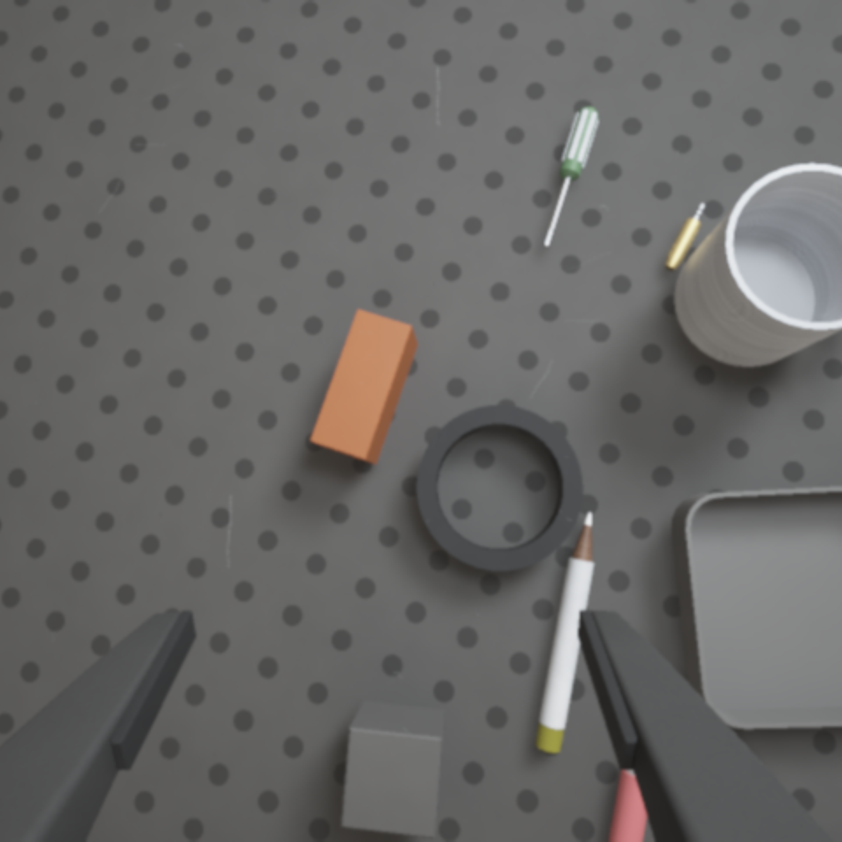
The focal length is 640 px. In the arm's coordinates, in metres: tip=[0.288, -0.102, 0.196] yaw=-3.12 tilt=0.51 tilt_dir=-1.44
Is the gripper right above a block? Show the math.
Block: pixel (365, 386)
Going straight down, the gripper lands at: (442, 547)
Error right in the image: about -0.042 m
Error up in the image: about 0.096 m
Image right, in the arm's axes = (cos(yaw), sin(yaw)) = (cos(-3.12), sin(-3.12)) = (-1.000, -0.022)
Image up, in the arm's axes = (-sin(yaw), cos(yaw)) = (0.022, -1.000)
Move = error right * image right + error up * image up = -0.042 * (-1.000, -0.022) + 0.096 * (0.022, -1.000) = (0.044, -0.095) m
New position = tip + move = (0.288, -0.102) + (0.044, -0.095) = (0.332, -0.197) m
Length of the move = sqrt(0.044^2 + (-0.095)^2) = 0.105 m
Lined up (within 0.02 m)? 0.105 >= 0.02, so no
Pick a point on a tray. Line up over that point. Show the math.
Tray: pixel (807, 607)
Going straight down, the gripper lands at: (442, 547)
Error right in the image: about 0.216 m
Error up in the image: about -0.036 m
Image right, in the arm's axes = (cos(yaw), sin(yaw)) = (cos(-3.12), sin(-3.12)) = (-1.000, -0.022)
Image up, in the arm's axes = (-sin(yaw), cos(yaw)) = (0.022, -1.000)
Move = error right * image right + error up * image up = 0.216 * (-1.000, -0.022) + (-0.036) * (0.022, -1.000) = (-0.217, 0.031) m
New position = tip + move = (0.288, -0.102) + (-0.217, 0.031) = (0.071, -0.071) m
Length of the move = sqrt((-0.217)^2 + 0.031^2) = 0.219 m
Already lined up (within 0.02 m)? 0.219 >= 0.02, so no
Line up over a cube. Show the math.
Cube: pixel (393, 769)
Going straight down, the gripper lands at: (442, 547)
Error right in the image: about -0.025 m
Error up in the image: about -0.112 m
Image right, in the arm's axes = (cos(yaw), sin(yaw)) = (cos(-3.12), sin(-3.12)) = (-1.000, -0.022)
Image up, in the arm's axes = (-sin(yaw), cos(yaw)) = (0.022, -1.000)
Move = error right * image right + error up * image up = -0.025 * (-1.000, -0.022) + (-0.112) * (0.022, -1.000) = (0.023, 0.113) m
New position = tip + move = (0.288, -0.102) + (0.023, 0.113) = (0.311, 0.011) m
Length of the move = sqrt(0.023^2 + 0.113^2) = 0.115 m
Already lined up (within 0.02 m)? 0.115 >= 0.02, so no
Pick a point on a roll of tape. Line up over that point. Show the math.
Roll of tape: pixel (560, 465)
Going straight down, the gripper lands at: (442, 547)
Error right in the image: about 0.072 m
Error up in the image: about 0.048 m
Image right, in the arm's axes = (cos(yaw), sin(yaw)) = (cos(-3.12), sin(-3.12)) = (-1.000, -0.022)
Image up, in the arm's axes = (-sin(yaw), cos(yaw)) = (0.022, -1.000)
Move = error right * image right + error up * image up = 0.072 * (-1.000, -0.022) + 0.048 * (0.022, -1.000) = (-0.071, -0.050) m
New position = tip + move = (0.288, -0.102) + (-0.071, -0.050) = (0.217, -0.152) m
Length of the move = sqrt((-0.071)^2 + (-0.050)^2) = 0.087 m
Already lined up (within 0.02 m)? 0.087 >= 0.02, so no
